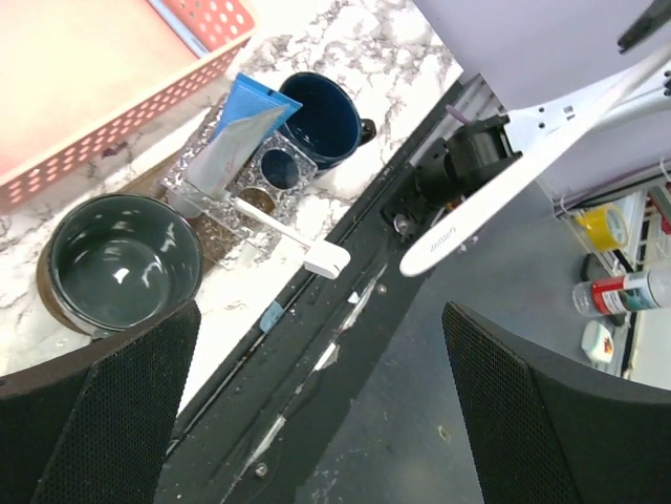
From the camera's point of view, is the spot at pixel <527, 486> or the spot at pixel <314, 156> farther away? The spot at pixel <314, 156>
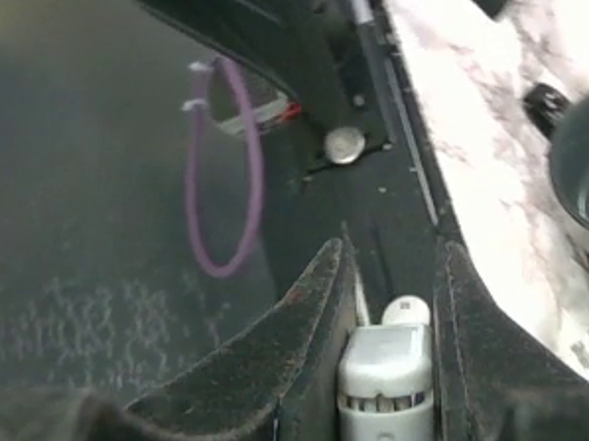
From the camera's point of view, is the spot at pixel <270, 52> or the spot at pixel <515, 217> farther away? The spot at pixel <515, 217>
